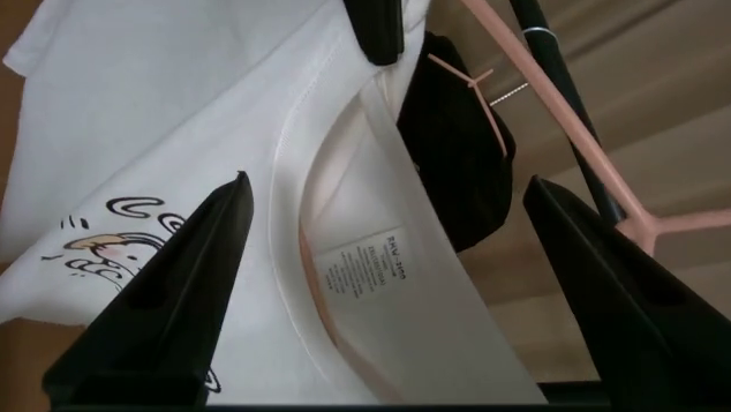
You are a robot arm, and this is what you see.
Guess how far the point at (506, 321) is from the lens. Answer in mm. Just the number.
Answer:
778
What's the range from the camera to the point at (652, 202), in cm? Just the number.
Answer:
54.5
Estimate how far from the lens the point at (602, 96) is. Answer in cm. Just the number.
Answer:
56.2
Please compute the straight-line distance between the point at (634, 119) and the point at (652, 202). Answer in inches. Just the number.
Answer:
4.9
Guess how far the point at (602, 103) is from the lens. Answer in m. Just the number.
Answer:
0.564
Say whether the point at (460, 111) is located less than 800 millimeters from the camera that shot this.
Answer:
Yes.
